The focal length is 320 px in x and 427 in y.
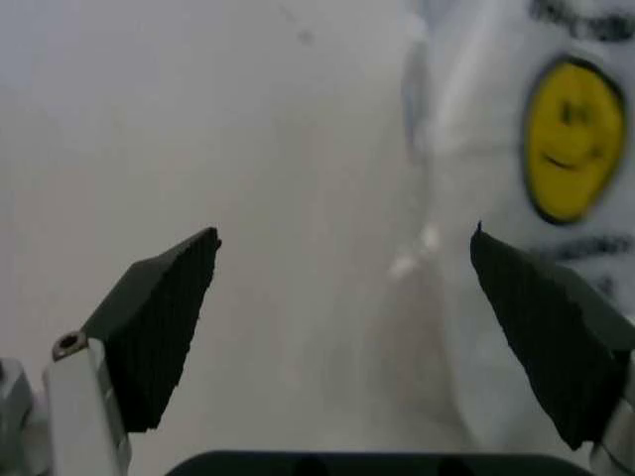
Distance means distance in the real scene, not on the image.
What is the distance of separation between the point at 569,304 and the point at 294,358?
10.25 inches

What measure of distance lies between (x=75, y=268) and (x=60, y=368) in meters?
0.252

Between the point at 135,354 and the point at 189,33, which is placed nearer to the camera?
the point at 135,354

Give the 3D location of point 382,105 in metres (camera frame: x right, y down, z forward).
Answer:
(0.063, -0.093, 0.292)

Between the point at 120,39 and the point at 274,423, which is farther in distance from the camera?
the point at 274,423

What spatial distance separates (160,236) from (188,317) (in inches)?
7.82

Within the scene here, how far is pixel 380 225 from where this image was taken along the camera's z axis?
1.010 ft

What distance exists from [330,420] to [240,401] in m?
0.094

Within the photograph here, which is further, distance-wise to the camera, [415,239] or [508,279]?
[415,239]

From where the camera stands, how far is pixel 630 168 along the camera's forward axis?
31.8 centimetres

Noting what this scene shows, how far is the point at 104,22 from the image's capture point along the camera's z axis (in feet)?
0.800

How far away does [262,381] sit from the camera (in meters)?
0.312

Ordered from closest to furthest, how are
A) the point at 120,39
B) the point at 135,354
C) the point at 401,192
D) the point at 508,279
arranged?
the point at 135,354
the point at 508,279
the point at 120,39
the point at 401,192

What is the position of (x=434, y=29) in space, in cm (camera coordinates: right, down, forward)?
(10.4, -13.7, 27.4)

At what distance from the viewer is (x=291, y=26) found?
26.9 cm

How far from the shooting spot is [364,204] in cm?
30.3

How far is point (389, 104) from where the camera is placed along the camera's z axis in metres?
0.293

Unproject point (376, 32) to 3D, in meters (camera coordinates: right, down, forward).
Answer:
(0.055, -0.139, 0.281)

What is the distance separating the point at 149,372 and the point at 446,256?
0.666 ft

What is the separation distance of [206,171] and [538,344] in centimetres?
25.0

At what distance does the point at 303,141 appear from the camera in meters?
0.284

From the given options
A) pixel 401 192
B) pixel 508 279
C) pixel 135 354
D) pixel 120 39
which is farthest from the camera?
pixel 401 192

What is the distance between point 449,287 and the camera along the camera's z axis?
0.230m
